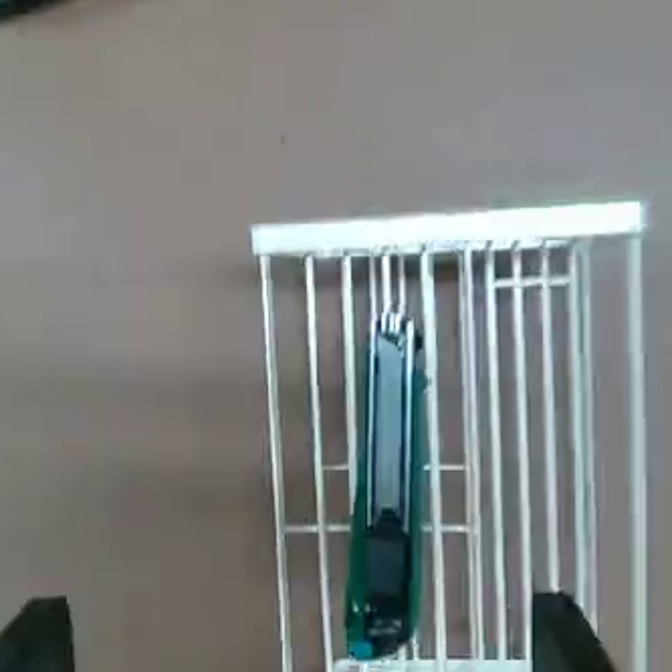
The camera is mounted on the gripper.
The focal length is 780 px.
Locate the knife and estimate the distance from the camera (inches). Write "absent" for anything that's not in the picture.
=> (388, 483), 15.2 in
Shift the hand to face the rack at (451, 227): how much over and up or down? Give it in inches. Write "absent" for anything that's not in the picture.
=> 2.0 in to the right; 3.0 in up
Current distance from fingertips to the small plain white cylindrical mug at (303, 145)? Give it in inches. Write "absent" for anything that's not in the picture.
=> absent
